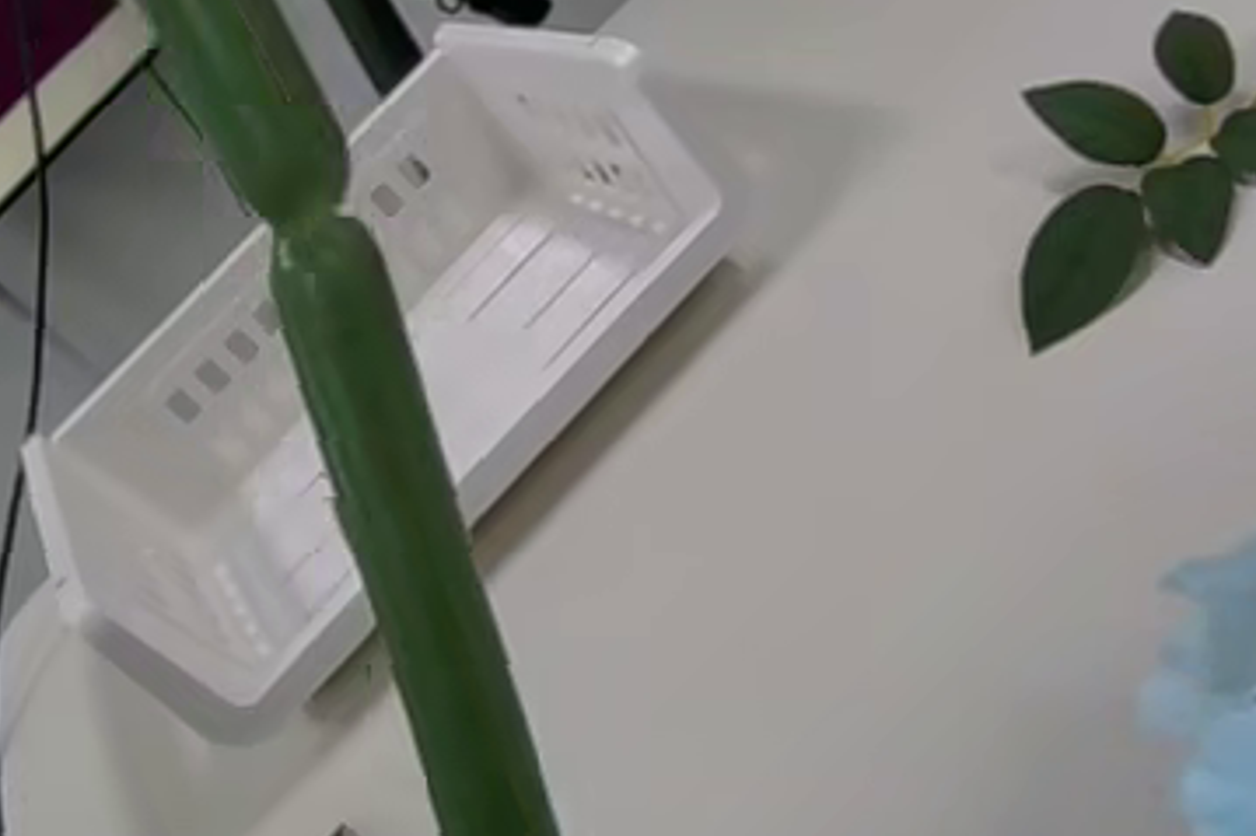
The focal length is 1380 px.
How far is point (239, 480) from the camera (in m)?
0.842
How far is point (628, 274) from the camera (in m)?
0.729
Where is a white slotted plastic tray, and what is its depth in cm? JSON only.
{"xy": [523, 225], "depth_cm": 84.6}
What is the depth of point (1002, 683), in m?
0.427
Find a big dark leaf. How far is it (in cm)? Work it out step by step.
Pixel: (1082, 253)
Opposite edges: (1026, 314), (1138, 203)
Apparent size = √((1138 - 1026)² + (314 - 203)²) = 158 px
Real size ≈ 5.9 cm
Depth = focal length × real size / apparent size = 1380 × 5.9 / 158 = 51.5 cm
